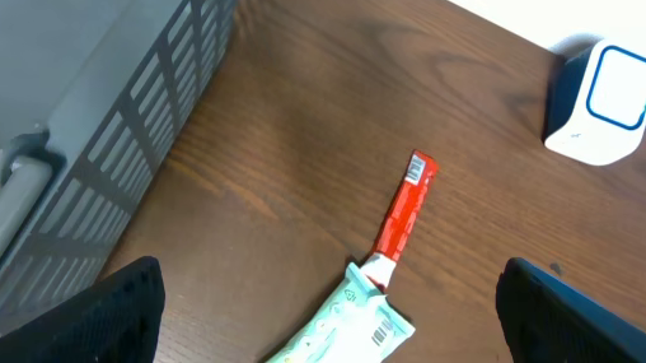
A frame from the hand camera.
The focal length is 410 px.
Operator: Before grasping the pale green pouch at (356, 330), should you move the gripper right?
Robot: Yes.
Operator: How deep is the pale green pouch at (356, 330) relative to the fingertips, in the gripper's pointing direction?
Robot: Estimated 0.18 meters.
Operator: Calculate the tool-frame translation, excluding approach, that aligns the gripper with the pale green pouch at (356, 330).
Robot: It's 0.03 meters right and 0.25 meters down.
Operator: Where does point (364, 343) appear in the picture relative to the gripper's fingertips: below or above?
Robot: Point (364, 343) appears below the gripper's fingertips in the picture.
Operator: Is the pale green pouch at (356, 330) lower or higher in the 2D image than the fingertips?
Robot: In the 2D image, the pale green pouch at (356, 330) appears lower than the fingertips.
